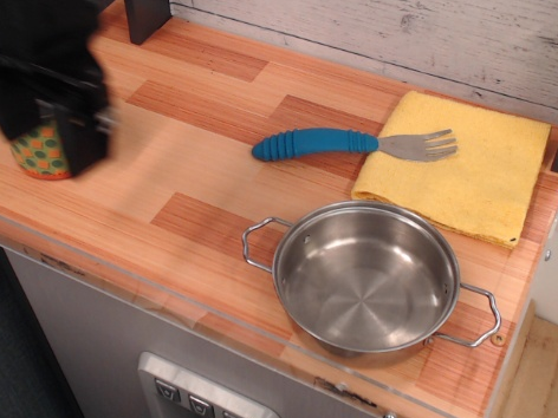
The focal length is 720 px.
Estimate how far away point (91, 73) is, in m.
0.331
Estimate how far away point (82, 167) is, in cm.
36.5
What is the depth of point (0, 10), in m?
0.330
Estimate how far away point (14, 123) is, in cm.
39.7
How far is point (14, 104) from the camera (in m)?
0.392
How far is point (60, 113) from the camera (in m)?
0.340
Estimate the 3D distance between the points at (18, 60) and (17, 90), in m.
0.052
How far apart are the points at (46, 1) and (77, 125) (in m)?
0.059
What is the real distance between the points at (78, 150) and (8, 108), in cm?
6.4
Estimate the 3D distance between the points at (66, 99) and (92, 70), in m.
0.020
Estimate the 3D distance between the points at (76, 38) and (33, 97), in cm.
6.2
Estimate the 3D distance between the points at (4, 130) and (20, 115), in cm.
1.2
